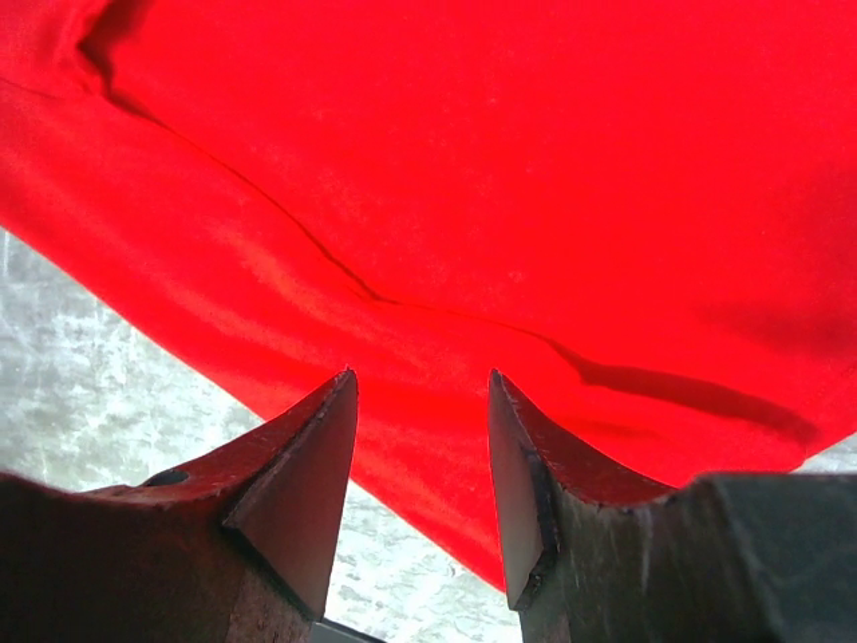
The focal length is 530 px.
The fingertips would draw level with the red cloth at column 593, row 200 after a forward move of 87 mm.
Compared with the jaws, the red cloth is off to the right.
